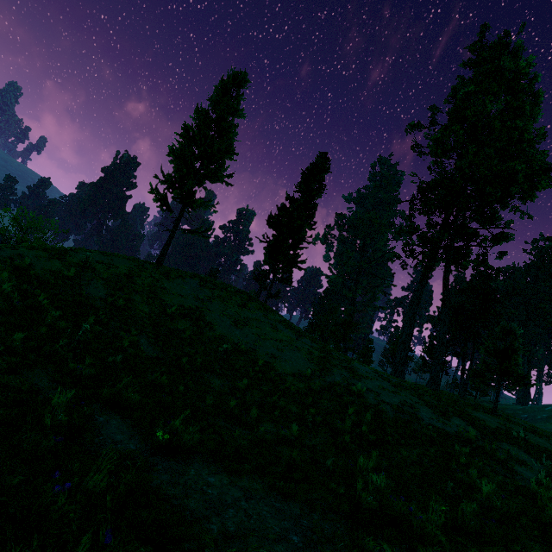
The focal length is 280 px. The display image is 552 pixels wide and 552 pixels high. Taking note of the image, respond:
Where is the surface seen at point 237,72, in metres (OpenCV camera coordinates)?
(-2.99, -15.81, 21.48)

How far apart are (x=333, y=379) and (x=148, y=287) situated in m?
10.5

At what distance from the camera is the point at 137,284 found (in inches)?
559

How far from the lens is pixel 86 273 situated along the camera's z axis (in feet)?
41.7

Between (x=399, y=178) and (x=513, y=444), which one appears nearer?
(x=513, y=444)

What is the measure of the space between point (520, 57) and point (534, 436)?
132ft

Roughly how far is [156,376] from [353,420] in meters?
6.77

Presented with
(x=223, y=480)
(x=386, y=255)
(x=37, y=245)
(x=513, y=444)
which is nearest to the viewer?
(x=223, y=480)

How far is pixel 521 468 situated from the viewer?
31.4 feet

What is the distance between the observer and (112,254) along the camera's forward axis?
54.0ft

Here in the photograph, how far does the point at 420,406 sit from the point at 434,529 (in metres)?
12.0

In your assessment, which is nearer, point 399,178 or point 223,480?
point 223,480

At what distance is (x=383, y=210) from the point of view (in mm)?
72938

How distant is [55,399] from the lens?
3539 millimetres

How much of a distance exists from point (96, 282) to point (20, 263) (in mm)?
2700

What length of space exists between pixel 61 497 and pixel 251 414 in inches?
206

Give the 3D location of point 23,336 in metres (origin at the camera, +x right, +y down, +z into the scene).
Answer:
(-5.16, 1.24, 5.64)

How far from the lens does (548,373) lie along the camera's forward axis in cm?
6925

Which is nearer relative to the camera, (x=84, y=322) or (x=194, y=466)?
(x=194, y=466)

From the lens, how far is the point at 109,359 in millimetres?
6984

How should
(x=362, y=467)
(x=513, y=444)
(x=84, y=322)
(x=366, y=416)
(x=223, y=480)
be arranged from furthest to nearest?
1. (x=513, y=444)
2. (x=366, y=416)
3. (x=84, y=322)
4. (x=362, y=467)
5. (x=223, y=480)

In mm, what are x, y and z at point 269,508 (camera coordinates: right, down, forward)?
(-81, 2897, 3439)

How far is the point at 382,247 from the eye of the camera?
224 feet
